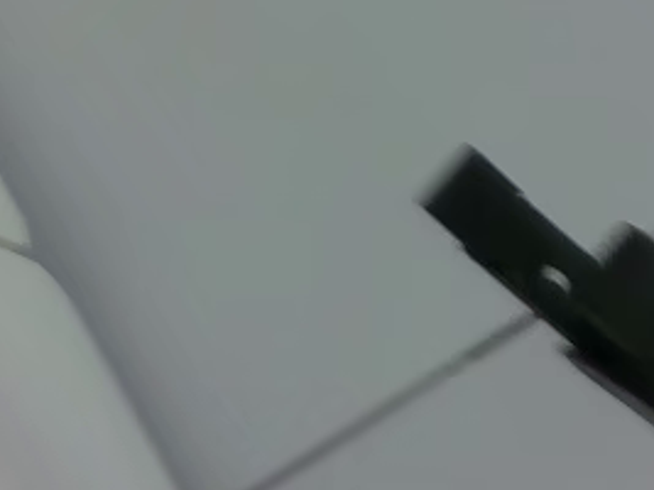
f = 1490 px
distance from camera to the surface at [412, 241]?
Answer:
69.1 centimetres
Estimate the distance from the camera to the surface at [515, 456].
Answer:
67.5 centimetres
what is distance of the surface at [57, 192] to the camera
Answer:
73.1 centimetres
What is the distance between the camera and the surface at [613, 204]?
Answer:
67.2 centimetres
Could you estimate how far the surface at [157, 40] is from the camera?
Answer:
72.6 centimetres
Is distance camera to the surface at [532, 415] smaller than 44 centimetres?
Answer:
no
